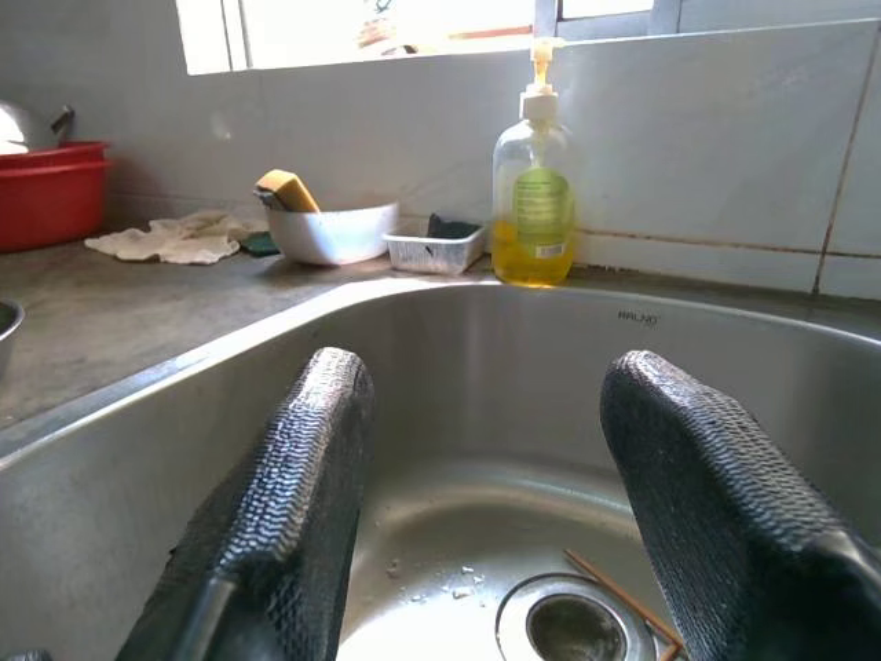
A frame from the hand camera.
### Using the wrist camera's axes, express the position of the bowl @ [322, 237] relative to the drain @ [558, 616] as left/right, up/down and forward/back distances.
left: 189 millimeters, up: 286 millimeters, forward: 96 millimeters

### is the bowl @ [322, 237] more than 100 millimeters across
nope

